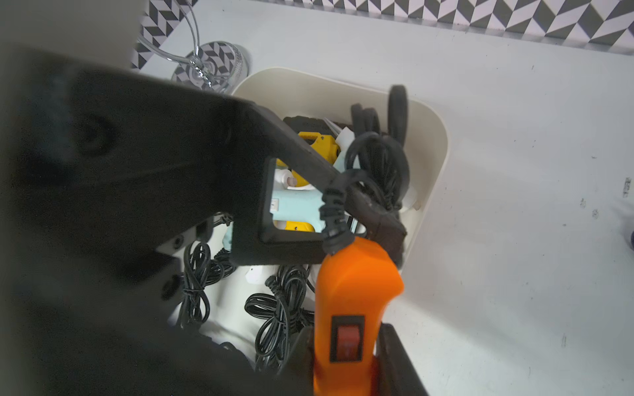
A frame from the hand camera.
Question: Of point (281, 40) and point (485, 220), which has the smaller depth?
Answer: point (485, 220)

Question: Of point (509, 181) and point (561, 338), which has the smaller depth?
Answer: point (561, 338)

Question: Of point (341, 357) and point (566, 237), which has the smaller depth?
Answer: point (341, 357)

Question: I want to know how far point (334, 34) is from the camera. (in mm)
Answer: 364mm

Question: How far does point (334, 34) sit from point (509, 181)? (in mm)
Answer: 322mm

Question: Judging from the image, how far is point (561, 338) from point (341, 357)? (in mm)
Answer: 236mm

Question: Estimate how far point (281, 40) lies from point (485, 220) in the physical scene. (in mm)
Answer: 398mm

